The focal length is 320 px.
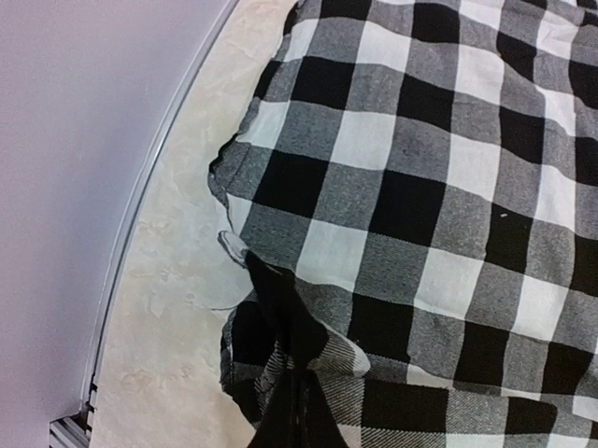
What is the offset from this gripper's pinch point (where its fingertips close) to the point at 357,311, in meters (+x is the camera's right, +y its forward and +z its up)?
(0.036, 0.091, -0.003)

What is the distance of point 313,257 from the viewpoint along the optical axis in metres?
0.20

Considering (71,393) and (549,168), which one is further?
(71,393)

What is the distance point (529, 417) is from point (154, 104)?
398mm

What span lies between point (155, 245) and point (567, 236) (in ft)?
1.01

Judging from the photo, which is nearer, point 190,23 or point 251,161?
point 251,161

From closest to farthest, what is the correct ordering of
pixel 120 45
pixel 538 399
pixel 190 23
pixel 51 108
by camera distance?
pixel 538 399 < pixel 51 108 < pixel 120 45 < pixel 190 23

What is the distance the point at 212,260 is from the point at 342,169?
0.11m

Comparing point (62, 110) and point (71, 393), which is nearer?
point (62, 110)

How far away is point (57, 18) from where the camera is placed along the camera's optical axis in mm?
143

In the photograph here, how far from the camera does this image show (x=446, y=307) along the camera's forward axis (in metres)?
0.18

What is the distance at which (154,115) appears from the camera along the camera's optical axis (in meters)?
0.27

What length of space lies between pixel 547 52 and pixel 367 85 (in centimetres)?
17.4

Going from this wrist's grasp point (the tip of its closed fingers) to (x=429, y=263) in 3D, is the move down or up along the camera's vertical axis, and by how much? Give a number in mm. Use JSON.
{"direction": "up", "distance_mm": 25}

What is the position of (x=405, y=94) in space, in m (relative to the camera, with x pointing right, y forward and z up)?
(0.075, 0.201, 0.087)

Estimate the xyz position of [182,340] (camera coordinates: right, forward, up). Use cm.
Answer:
(-8.7, 22.0, -9.2)

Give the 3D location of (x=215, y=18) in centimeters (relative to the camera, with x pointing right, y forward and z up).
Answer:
(-8.1, 26.8, 20.1)

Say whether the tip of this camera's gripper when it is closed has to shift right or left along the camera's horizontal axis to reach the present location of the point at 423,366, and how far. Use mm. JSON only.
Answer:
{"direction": "right", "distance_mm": 78}

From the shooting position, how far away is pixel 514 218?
177 millimetres

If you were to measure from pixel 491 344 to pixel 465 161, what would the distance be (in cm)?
12.0

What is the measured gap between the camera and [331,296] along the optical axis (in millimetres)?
188

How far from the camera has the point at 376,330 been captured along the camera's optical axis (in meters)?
0.18

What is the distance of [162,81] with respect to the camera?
0.27 meters

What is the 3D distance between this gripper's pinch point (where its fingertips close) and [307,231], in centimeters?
11.6

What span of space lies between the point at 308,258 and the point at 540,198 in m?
0.17

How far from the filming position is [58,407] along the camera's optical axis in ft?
0.81

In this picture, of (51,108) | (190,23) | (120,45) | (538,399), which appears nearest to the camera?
(538,399)
